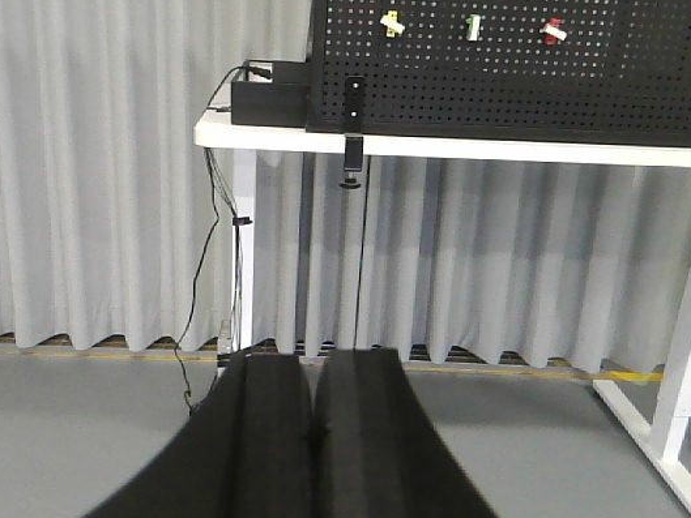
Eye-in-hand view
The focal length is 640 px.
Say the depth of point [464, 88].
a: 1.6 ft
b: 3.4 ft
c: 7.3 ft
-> b: 3.4 ft
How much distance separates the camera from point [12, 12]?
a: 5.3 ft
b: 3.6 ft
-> a: 5.3 ft
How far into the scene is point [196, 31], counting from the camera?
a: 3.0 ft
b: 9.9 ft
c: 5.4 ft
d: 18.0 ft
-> c: 5.4 ft
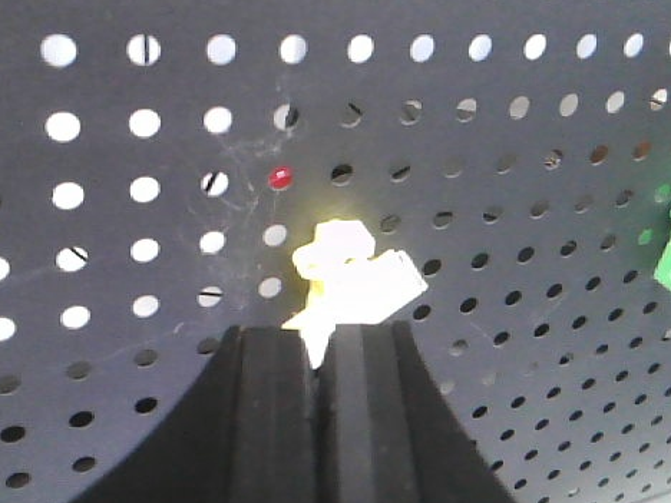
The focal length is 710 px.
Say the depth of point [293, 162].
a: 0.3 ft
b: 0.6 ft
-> b: 0.6 ft
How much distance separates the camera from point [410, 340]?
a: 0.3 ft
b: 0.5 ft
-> a: 0.3 ft
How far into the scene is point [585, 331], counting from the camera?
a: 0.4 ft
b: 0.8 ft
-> b: 0.8 ft
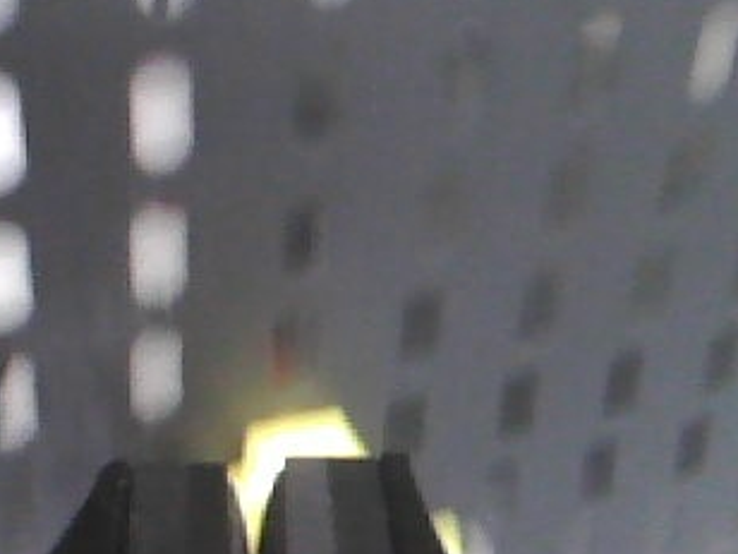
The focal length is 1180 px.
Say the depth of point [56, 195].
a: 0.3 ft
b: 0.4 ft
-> b: 0.4 ft
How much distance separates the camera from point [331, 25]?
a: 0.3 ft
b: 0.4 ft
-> b: 0.4 ft
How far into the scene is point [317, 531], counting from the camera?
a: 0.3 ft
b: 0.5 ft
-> a: 0.3 ft
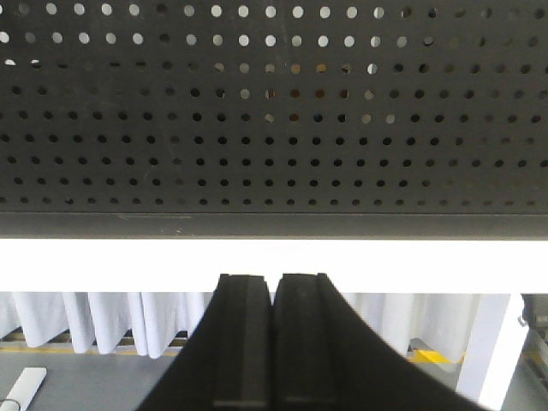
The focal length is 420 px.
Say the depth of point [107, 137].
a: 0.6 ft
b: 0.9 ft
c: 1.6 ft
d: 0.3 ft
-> b: 0.9 ft
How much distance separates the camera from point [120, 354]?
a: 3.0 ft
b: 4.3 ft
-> b: 4.3 ft
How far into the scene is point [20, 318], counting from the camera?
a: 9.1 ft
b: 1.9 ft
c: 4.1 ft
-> c: 4.1 ft
